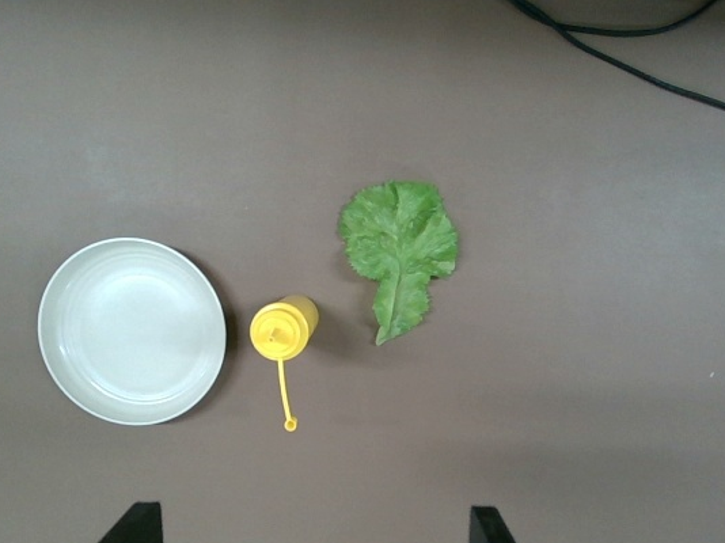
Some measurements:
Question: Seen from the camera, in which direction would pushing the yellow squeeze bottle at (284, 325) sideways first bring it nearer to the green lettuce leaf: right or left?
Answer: Right

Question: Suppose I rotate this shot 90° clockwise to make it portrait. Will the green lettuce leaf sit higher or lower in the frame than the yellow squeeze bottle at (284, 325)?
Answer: Lower

